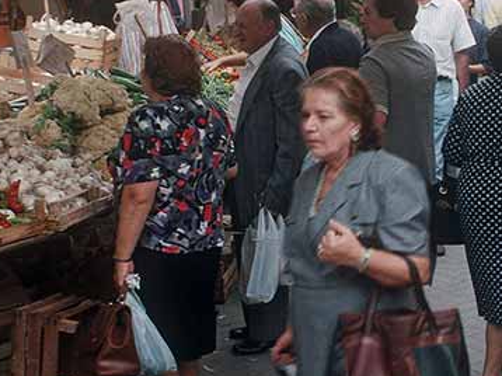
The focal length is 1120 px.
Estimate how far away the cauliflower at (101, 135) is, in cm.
588.5
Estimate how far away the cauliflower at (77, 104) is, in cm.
590.2
